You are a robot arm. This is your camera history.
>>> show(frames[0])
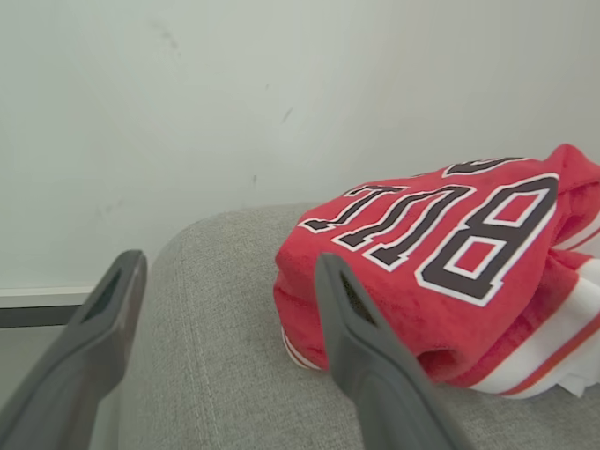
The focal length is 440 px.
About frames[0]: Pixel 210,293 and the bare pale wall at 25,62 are 36 centimetres apart.
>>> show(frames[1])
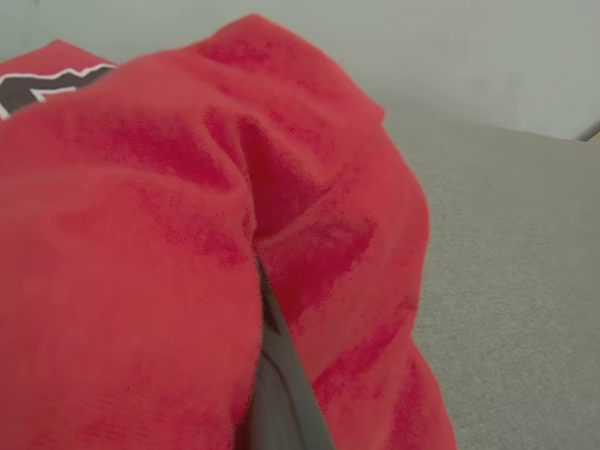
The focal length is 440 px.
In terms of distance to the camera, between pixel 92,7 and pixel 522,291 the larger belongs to pixel 92,7.
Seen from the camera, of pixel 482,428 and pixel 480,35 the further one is pixel 480,35.
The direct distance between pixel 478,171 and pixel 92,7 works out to 39 centimetres.
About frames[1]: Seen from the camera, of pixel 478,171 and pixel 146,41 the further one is pixel 146,41.
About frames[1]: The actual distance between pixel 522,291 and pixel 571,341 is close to 3 centimetres.
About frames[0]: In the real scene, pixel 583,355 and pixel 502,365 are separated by 3 centimetres, point to point.
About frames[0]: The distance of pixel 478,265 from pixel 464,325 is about 2 centimetres.
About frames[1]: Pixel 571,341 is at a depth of 25 centimetres.
